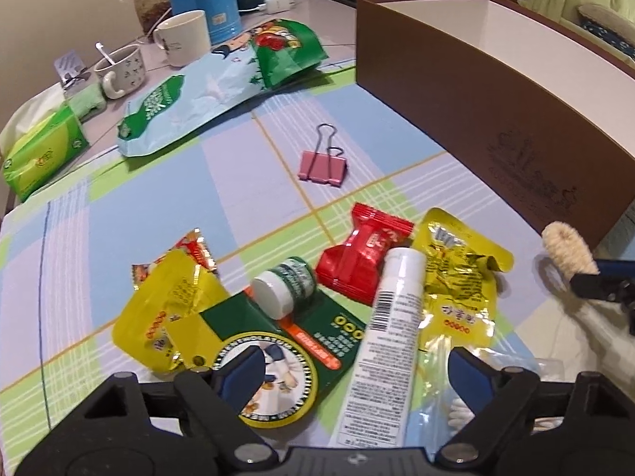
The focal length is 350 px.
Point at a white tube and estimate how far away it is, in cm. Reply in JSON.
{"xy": [372, 418], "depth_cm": 19.7}
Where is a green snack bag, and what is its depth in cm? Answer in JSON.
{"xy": [285, 46], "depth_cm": 36.1}
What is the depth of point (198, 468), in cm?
5.2
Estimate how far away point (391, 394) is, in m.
0.200
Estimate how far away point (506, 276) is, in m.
0.259
